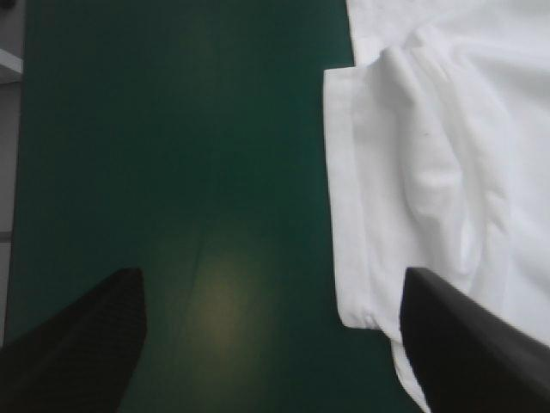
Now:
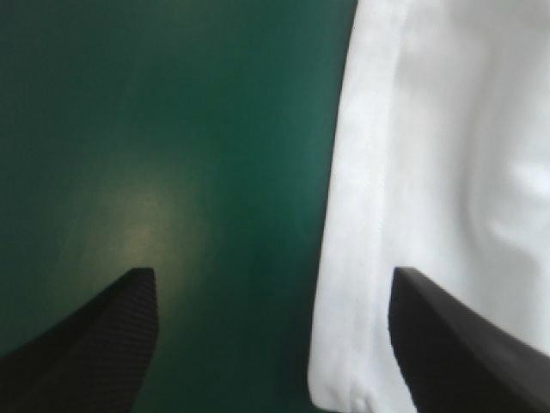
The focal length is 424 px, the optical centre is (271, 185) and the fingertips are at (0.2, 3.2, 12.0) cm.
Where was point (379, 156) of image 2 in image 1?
[354, 184]
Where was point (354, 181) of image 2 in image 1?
[344, 200]
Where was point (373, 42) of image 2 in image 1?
[337, 123]
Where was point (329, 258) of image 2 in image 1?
[338, 244]
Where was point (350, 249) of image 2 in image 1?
[348, 238]
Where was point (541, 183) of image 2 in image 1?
[432, 180]
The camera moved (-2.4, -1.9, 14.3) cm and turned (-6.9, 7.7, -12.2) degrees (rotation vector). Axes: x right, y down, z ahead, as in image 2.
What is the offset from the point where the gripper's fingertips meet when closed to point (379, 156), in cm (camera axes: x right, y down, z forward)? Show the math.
In image 1: (354, 184)
Lens distortion: small
With the camera's turn undone = (354, 184) rotated by (6.9, -7.7, 12.2) degrees = (300, 145)
Shift in x = 300 - 379 = -79 px
Pixels from centre = 300 - 271 = 29 px
Depth = (focal length * move right - pixels from centre * move ahead) / shift = (424 * (-2.4) - 29 * 14.3) / (-79) = (-1017.6 - 414.7) / (-79) = -1432.3 / (-79) = 18.1 cm
Right of the camera = (x - centre x) * depth / focal length = (379 - 271) * 18.1 / 424 = 4.6 cm
Down from the camera = (y - centre y) * depth / focal length = (156 - 185) * 18.1 / 424 = -1.2 cm
From the fingertips = (right, down, depth) - fingertips = (4.6, -1.2, 18.1) - (0.2, 3.2, 12.0) = (4.4, -4.4, 6.1) cm
Between the fingers? no
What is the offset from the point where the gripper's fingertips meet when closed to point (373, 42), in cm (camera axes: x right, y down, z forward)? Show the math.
In image 1: (337, 123)
Lens distortion: small
With the camera's turn undone = (337, 123) rotated by (6.9, -7.7, 12.2) degrees = (298, 81)
Shift in x = 298 - 373 = -75 px
Pixels from centre = 298 - 271 = 27 px
Depth = (focal length * move right - pixels from centre * move ahead) / shift = (424 * (-2.4) - 27 * 14.3) / (-75) = (-1017.6 - 386.1) / (-75) = -1403.7 / (-75) = 18.7 cm
Right of the camera = (x - centre x) * depth / focal length = (373 - 271) * 18.7 / 424 = 4.5 cm
Down from the camera = (y - centre y) * depth / focal length = (42 - 185) * 18.7 / 424 = -6.3 cm
From the fingertips = (right, down, depth) - fingertips = (4.5, -6.3, 18.7) - (0.2, 3.2, 12.0) = (4.3, -9.5, 6.7) cm
Between the fingers? no
